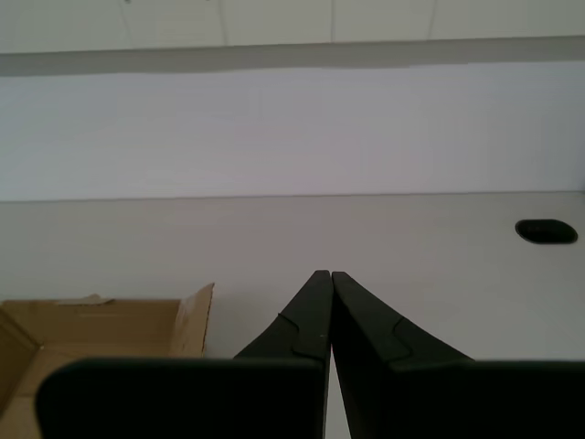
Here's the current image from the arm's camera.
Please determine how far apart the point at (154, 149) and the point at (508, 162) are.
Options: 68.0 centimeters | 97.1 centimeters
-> 68.0 centimeters
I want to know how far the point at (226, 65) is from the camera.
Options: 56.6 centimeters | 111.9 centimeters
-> 56.6 centimeters
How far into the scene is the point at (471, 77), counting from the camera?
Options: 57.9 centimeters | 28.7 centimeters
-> 57.9 centimeters
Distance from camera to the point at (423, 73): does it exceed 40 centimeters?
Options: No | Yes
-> Yes
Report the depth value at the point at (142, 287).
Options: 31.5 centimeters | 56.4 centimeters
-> 56.4 centimeters
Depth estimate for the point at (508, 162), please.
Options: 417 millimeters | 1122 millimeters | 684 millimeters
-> 684 millimeters
